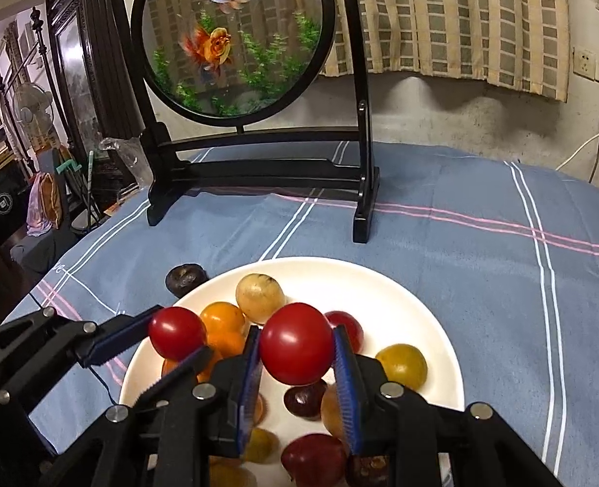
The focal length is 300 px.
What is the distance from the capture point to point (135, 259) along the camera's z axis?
380mm

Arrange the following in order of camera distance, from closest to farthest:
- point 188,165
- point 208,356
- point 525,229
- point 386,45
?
point 208,356 < point 525,229 < point 188,165 < point 386,45

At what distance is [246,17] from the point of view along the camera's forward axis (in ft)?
0.91

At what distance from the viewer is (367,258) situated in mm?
317

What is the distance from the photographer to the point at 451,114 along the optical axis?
2.601 ft

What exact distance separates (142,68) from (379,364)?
48.3 centimetres

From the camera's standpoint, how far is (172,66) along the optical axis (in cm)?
34.3

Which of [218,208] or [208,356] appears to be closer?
[208,356]

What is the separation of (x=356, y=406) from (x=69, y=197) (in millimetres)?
2273

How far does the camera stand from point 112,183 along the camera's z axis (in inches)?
55.38

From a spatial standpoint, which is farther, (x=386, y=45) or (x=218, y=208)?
(x=386, y=45)

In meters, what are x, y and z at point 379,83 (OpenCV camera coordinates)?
(0.254, -0.514, 0.834)

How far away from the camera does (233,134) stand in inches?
15.48

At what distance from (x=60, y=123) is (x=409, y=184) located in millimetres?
2109

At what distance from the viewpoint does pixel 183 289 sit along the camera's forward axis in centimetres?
30.3

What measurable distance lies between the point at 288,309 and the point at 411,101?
3.062ft

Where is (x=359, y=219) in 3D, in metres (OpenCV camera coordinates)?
(0.068, -0.027, 0.334)

